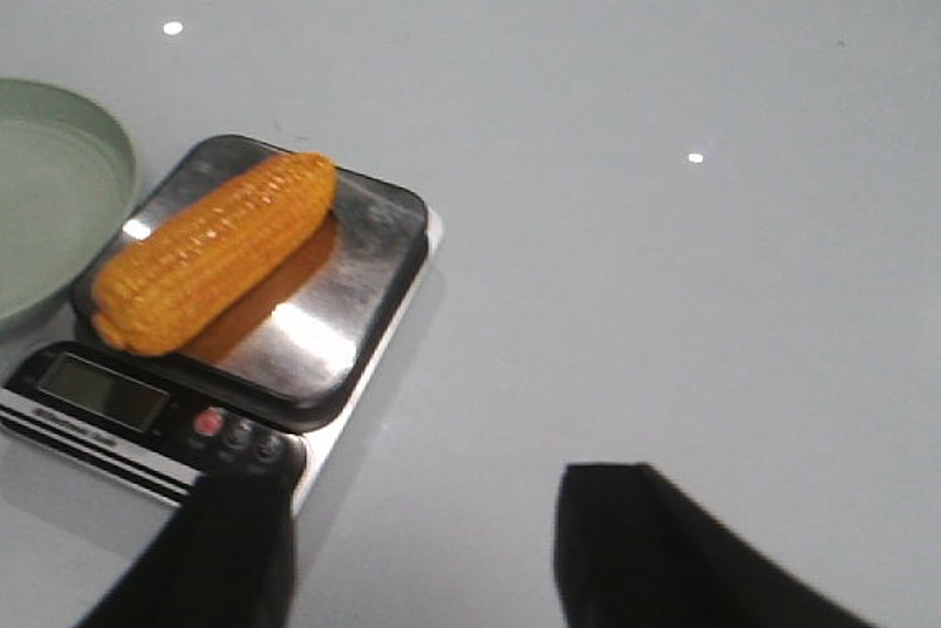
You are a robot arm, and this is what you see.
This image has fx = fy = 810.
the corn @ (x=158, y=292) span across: 4.4 cm
